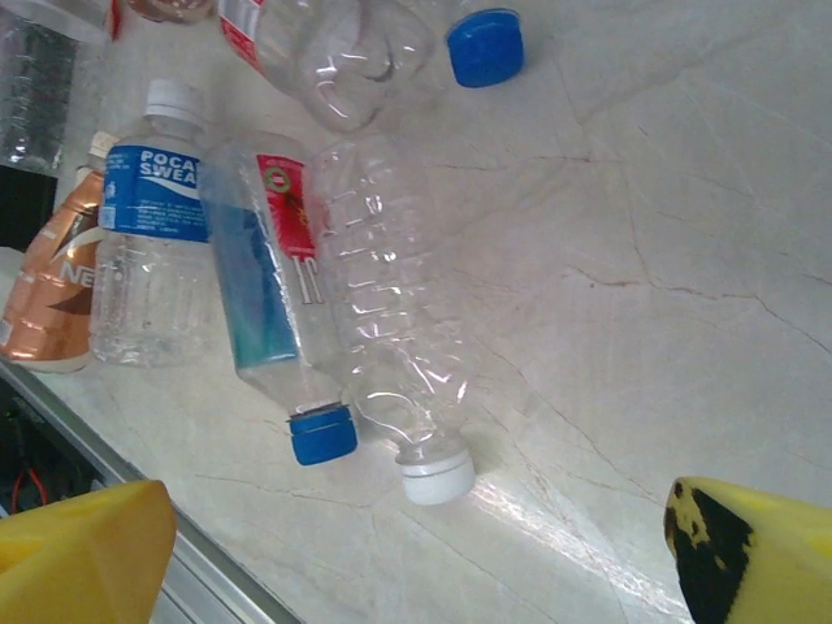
> Which way, left or right, should the white-capped bottle near column 154, row 269 be pushed, as seen from the camera, to bring it to the middle of the picture?
right
> If a strip of tape covers one side edge of the picture far enough to hide the blue cap near column 484, row 42 but not the white-capped bottle near column 154, row 269, which edge is it on: left or right?
right
> A graduated filter darkens the photo progressively toward its top edge. Which of the blue cap near column 484, row 42 or the white-capped bottle near column 154, row 269 gets darkened more?
the blue cap
